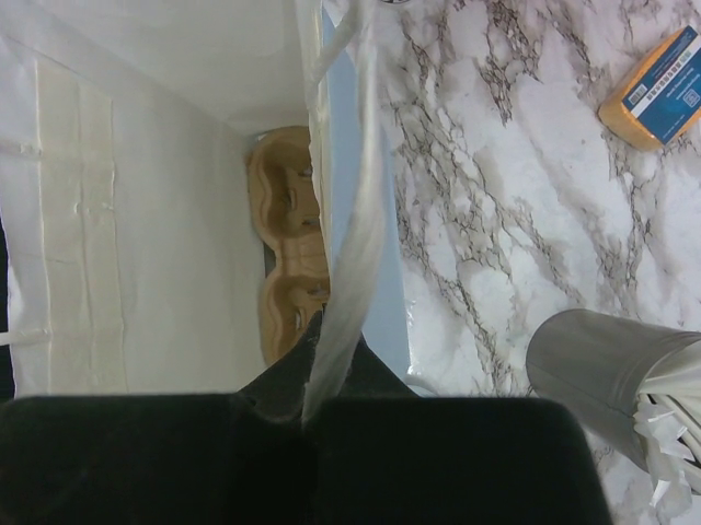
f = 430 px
Would you say the surface at [622, 161] or the surface at [221, 170] is farther from the camera? -> surface at [622, 161]
Calculate the distance from the surface at [593, 323] to the surface at [76, 150]. (Unit: centimeters) Digits only. -> 40.8
At what distance from the camera does the surface at [76, 150] appear in centimeters? Digits only. -> 23.1
what is the distance from camera to the surface at [578, 229] minus the distance to the surface at [101, 105]
(Unit: centimeters) Digits only. -> 18.4
From this vantage point, how far off is the surface at [416, 15] in centimeters? Digits only. -> 42.2
What is the distance between the surface at [221, 170] and the surface at [622, 161], measured point to point in centimeters? Digits only. -> 39.0
What's the range from the camera to the surface at [593, 323] in centimeters? Digits only. -> 37.8
